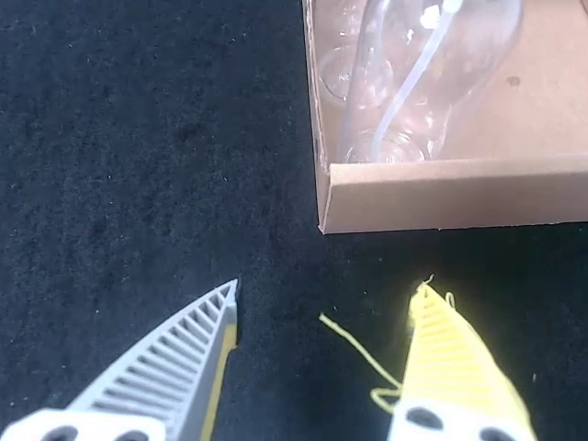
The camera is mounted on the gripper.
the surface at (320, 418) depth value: 15.2 centimetres.
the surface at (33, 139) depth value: 19.7 centimetres.
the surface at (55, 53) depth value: 21.5 centimetres.
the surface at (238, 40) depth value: 21.7 centimetres.
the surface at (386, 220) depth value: 16.5 centimetres.
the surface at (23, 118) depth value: 20.1 centimetres.
